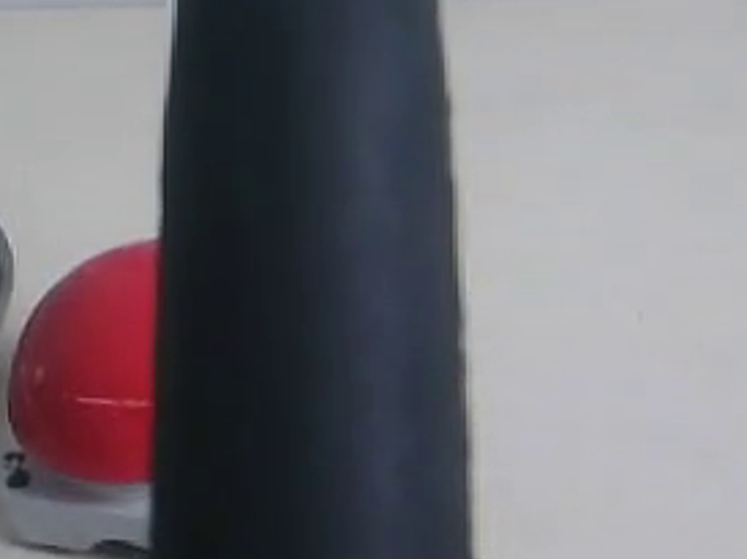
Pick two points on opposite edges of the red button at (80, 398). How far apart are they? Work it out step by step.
True size ≈ 6.2 cm
Endpoints: (78, 477), (85, 262)
Apparent size = √((85 − 78)² + (477 − 262)²) = 215 px
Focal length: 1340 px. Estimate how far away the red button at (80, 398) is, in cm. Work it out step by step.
Distance from the camera = focal length × true size / apparent size = 1340 × 6.2 / 215 = 38.6 cm
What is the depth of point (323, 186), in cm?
7.9
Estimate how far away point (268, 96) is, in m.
0.080
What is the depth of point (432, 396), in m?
0.080
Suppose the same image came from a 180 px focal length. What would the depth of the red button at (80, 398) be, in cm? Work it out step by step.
Distance from the camera = focal length × true size / apparent size = 180 × 6.2 / 215 = 5.2 cm
